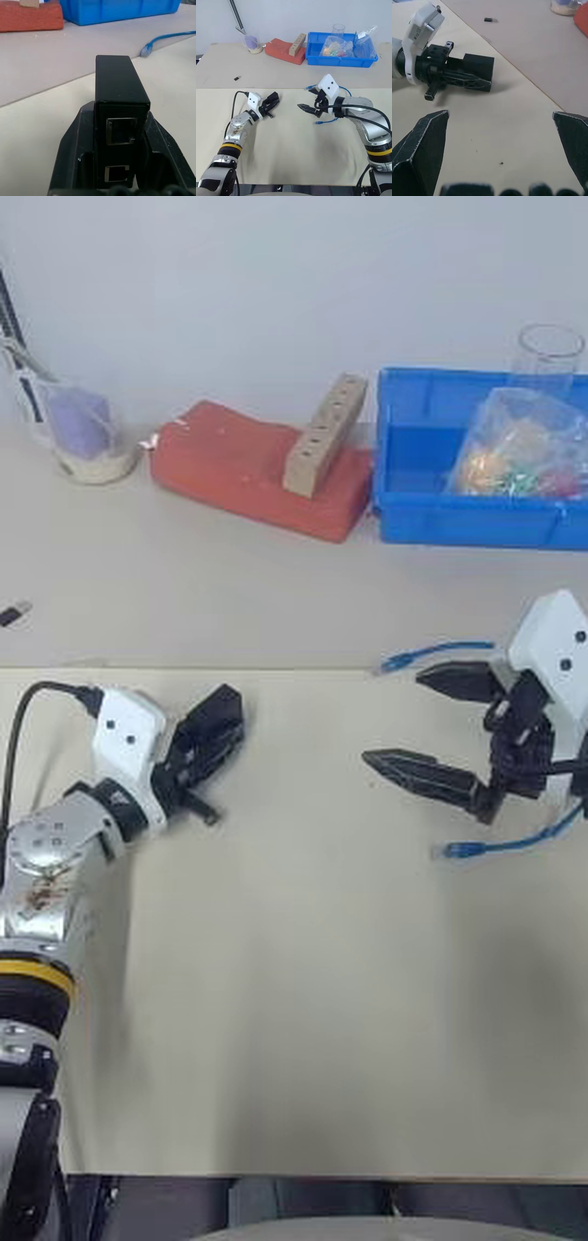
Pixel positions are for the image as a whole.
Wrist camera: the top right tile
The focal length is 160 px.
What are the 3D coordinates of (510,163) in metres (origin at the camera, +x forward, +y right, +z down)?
(0.186, 0.024, 0.075)

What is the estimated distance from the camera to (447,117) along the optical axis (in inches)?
3.85

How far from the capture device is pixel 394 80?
26.5 centimetres

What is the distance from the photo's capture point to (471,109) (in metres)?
0.234

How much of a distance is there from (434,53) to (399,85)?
0.082m

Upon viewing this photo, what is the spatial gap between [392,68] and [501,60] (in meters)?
0.191

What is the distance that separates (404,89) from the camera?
25.2 cm

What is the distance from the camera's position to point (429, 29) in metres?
0.193

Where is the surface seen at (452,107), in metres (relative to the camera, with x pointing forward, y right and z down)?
(0.235, -0.055, 0.014)

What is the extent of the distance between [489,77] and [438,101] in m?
0.085

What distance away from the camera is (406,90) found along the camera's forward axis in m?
0.252

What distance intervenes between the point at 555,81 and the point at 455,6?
1.301 ft

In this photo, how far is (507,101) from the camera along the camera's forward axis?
25.1 cm

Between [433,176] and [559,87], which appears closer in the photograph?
[433,176]

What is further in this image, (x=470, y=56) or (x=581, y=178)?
(x=470, y=56)

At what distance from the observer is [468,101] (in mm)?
244

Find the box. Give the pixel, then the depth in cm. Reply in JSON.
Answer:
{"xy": [479, 67], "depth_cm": 23.7}

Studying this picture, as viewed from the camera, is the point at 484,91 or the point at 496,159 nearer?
the point at 496,159
